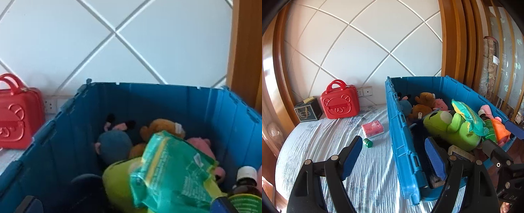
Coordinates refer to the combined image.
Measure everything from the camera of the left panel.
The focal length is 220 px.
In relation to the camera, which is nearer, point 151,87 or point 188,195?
point 188,195

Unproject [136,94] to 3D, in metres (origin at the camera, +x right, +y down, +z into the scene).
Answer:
(0.015, -0.032, 0.617)

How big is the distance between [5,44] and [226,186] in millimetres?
942

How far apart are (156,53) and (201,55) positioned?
0.171 metres

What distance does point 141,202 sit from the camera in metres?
0.175

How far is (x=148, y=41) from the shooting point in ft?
2.612

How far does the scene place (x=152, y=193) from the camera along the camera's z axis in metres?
0.169

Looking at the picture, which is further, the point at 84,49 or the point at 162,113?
the point at 84,49

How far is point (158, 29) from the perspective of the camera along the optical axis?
30.71 inches

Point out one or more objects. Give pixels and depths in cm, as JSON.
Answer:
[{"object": "blue container", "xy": [203, 113], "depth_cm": 62.1}, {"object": "teal packet", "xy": [167, 181], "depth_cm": 17.5}, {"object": "dark bottle", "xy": [246, 199], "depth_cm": 18.9}]

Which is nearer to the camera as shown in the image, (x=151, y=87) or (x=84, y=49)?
(x=151, y=87)

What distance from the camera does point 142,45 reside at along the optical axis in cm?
80.2

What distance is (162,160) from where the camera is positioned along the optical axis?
197 mm

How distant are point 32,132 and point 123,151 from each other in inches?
15.17

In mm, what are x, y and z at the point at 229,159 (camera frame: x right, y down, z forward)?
(235, 119, 479)

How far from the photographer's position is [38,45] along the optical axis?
0.809 metres

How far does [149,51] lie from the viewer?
809mm

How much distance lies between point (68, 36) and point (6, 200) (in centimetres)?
71.9
